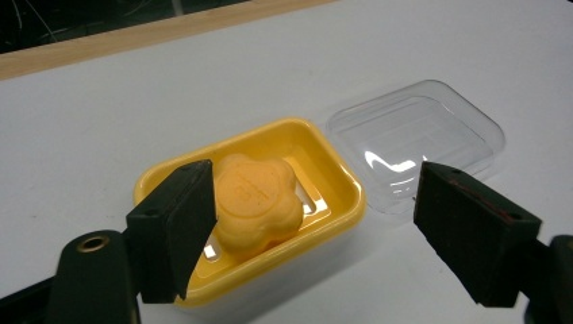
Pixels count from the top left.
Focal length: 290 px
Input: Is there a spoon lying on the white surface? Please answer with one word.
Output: No
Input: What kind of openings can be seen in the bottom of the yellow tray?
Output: The bottom of the yellow tray has slot-like openings in it.
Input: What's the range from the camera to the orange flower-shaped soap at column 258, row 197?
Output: 0.165 m
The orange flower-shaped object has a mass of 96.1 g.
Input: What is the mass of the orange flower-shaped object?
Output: The orange flower-shaped object has a mass of 96.1 g.
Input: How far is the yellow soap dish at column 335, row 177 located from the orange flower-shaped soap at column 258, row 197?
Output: 0.059 m
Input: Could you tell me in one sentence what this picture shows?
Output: An orange flower-shaped object sits in a yellow tray on a white surface, with a clear plastic lid or tray beside it and black gripper fingers at the edges of the view.
